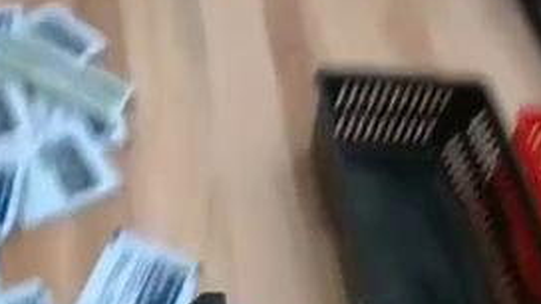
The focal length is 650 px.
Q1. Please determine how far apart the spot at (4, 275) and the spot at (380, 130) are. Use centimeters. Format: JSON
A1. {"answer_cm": 23.7}

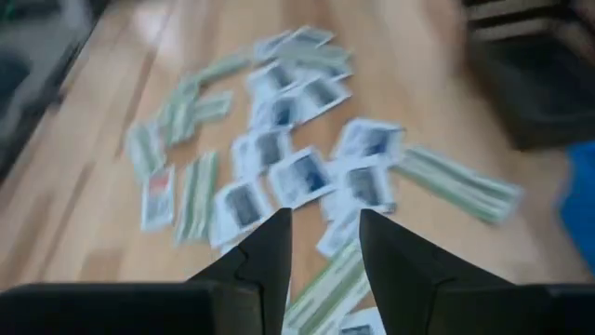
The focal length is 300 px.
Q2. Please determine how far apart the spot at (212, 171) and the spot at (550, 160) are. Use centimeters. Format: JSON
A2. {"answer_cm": 28.1}

